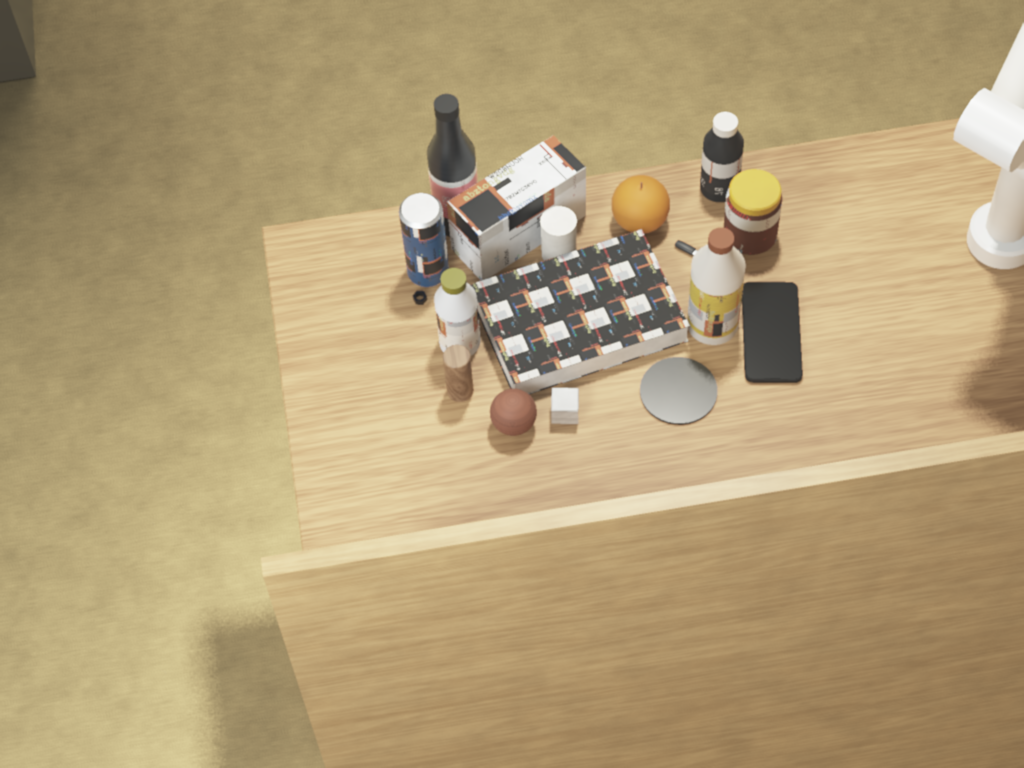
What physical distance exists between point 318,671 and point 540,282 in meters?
0.64

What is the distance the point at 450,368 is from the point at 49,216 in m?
1.44

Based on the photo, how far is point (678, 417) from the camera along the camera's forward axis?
2.34 m

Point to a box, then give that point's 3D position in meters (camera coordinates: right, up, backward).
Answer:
(514, 207), at (0.003, 0.217, -2.390)

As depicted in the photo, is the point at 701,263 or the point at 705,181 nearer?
the point at 701,263

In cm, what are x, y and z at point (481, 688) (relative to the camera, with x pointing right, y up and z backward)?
(-3.3, -32.9, -210.1)

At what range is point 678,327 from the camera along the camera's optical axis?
2368 mm

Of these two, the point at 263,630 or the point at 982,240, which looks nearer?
the point at 982,240

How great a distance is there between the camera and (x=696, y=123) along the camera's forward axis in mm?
3554

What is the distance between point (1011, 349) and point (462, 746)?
32.36 inches

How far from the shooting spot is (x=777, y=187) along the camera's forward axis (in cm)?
239.6

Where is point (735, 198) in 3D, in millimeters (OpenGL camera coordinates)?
(275, 228, -2390)

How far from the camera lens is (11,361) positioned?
3334 mm

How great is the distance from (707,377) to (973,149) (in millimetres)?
437

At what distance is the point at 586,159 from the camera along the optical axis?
138.55 inches

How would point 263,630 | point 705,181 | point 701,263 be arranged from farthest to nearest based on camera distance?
point 263,630
point 705,181
point 701,263

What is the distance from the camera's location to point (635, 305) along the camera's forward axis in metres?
2.39

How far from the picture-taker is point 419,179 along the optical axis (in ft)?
11.51
